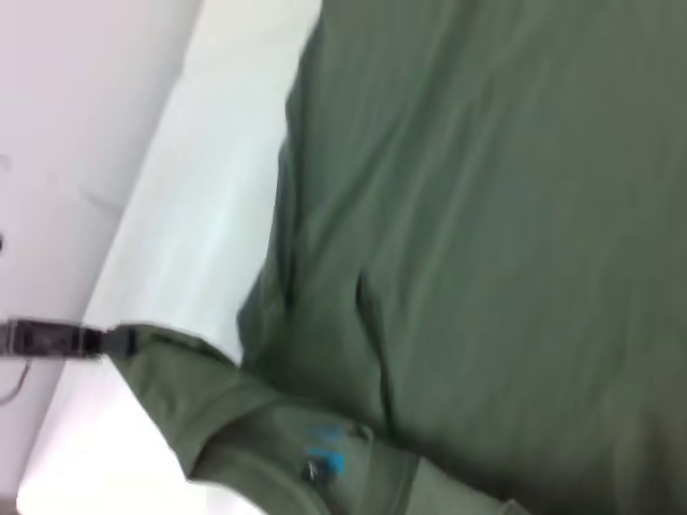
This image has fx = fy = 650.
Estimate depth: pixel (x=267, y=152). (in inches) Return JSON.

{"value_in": 26.9}

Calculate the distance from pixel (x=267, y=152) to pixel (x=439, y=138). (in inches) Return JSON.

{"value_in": 10.2}

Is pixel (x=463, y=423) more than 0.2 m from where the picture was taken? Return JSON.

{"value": true}

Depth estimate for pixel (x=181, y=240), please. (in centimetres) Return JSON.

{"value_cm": 76.4}

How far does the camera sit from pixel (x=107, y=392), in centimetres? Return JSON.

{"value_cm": 76.9}

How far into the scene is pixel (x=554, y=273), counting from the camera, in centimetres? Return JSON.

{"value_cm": 37.2}

